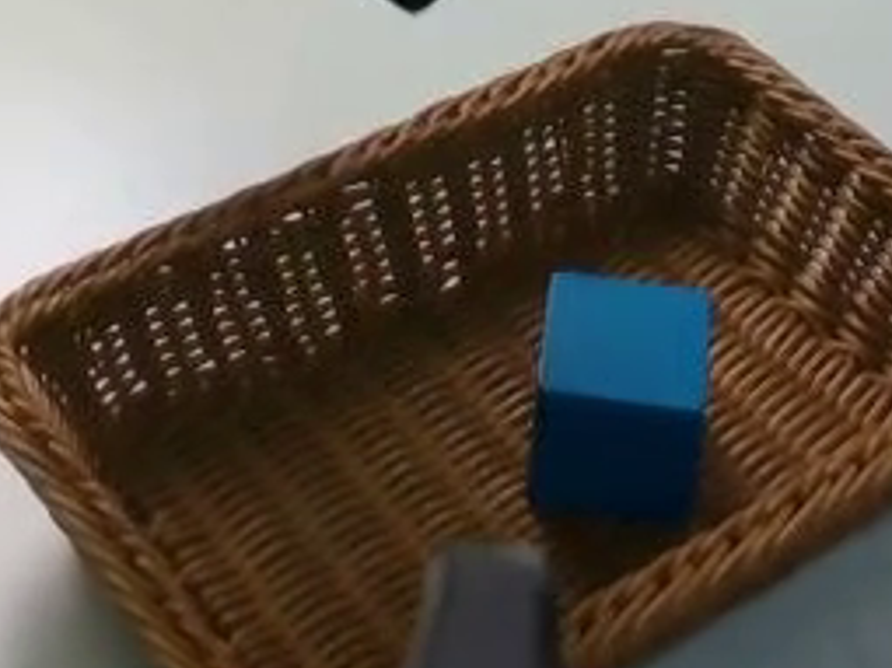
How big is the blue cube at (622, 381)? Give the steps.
Real size ≈ 7.0 cm
Opposite edges: (610, 515), (632, 285)
Apparent size = √((632 - 610)² + (515 - 285)²) = 231 px
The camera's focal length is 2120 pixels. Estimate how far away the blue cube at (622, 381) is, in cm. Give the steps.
Depth = focal length · real size / apparent size = 2120 · 7.0 / 231 = 64.2 cm
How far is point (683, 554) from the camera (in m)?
0.574
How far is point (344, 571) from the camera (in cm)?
63.5
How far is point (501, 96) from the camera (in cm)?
72.2
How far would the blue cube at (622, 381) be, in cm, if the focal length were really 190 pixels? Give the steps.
Depth = focal length · real size / apparent size = 190 · 7.0 / 231 = 5.8 cm
